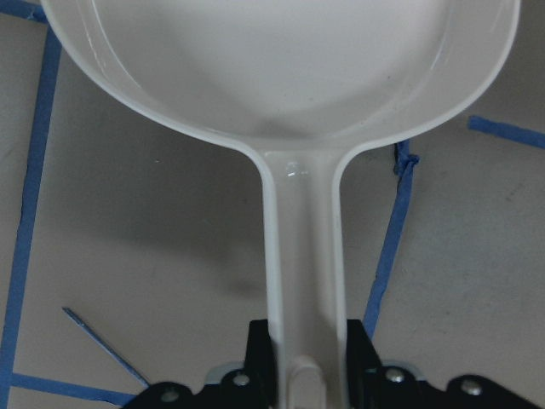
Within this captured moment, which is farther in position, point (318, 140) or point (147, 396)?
point (318, 140)

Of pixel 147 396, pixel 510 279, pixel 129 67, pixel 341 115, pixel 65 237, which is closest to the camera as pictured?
pixel 147 396

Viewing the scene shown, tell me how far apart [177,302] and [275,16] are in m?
0.186

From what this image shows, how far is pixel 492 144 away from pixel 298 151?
18.0 cm

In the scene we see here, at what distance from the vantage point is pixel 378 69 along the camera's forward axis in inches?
8.49

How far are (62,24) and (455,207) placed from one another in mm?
247

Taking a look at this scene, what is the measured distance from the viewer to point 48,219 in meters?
0.253

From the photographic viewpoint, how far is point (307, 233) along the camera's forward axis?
145 mm

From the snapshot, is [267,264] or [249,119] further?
[249,119]

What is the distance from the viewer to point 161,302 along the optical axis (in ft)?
0.869

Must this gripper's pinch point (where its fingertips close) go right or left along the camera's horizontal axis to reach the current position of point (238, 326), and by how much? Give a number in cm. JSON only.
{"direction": "left", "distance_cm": 3.7}

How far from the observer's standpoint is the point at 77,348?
26.5 cm

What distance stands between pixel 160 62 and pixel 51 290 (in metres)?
0.167

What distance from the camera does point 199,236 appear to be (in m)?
0.261

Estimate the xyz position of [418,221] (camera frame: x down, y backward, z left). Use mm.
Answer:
(11, -269, -98)

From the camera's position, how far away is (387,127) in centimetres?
17.8

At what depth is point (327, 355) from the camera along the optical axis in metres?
0.138

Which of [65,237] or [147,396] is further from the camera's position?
[65,237]

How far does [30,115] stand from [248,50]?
144 mm

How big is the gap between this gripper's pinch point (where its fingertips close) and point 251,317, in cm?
11.5

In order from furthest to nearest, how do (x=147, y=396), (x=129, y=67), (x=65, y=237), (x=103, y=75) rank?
(x=65, y=237) → (x=129, y=67) → (x=103, y=75) → (x=147, y=396)

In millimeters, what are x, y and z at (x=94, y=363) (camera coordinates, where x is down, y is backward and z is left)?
(107, -267, 122)

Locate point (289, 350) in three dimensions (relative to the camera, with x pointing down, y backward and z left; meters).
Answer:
(0.050, -0.137, -0.005)

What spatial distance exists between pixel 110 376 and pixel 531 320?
0.300 m

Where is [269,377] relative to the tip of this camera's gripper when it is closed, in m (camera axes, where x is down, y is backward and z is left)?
(-0.002, 0.033, 0.014)

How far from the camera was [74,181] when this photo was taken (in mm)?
251

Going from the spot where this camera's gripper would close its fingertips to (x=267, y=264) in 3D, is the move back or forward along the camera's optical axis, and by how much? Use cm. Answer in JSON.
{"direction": "back", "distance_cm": 1.8}
